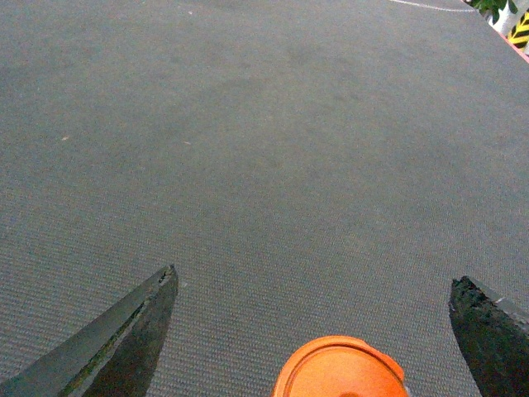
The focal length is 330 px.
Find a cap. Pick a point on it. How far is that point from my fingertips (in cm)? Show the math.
Where the fingertips would meet: pixel (298, 278), depth ~ 10.1 cm
Cap: pixel (341, 369), depth ~ 9.5 cm
Ahead = object depth - fingertip depth = 9.5 - 10.1 = -0.6 cm
Right of the fingertips ~ 1.2 cm
Down from the fingertips ~ 2.5 cm
Distance = sqrt(ahead**2 + right**2 + down**2) = sqrt((-0.6)**2 + 1.2**2 + 2.5**2) = 2.8 cm
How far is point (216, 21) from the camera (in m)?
0.58
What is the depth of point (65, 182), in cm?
24.5
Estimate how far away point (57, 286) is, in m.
0.18
